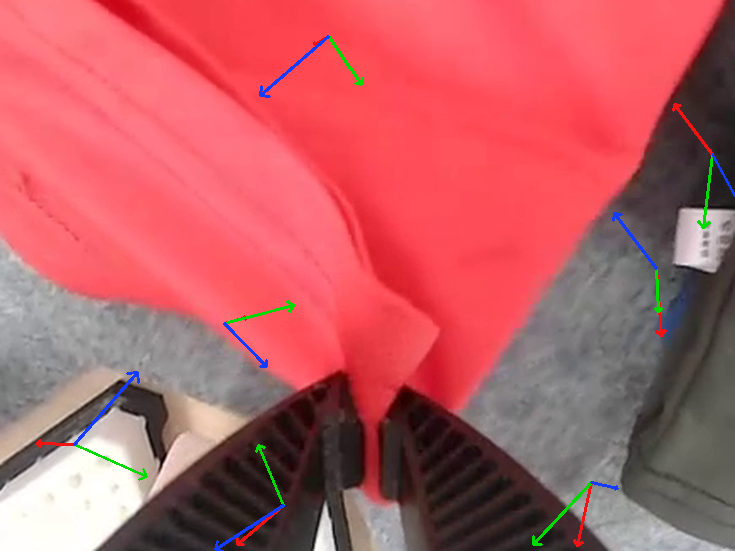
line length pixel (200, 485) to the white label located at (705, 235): 12 cm.
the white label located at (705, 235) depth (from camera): 16 cm.
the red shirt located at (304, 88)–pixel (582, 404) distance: 12 cm.
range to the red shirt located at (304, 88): 17 cm.
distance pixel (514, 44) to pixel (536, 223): 4 cm.
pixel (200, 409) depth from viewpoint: 23 cm.
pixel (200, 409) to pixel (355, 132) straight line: 11 cm.
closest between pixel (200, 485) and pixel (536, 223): Pixel (200, 485).
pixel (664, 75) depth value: 16 cm.
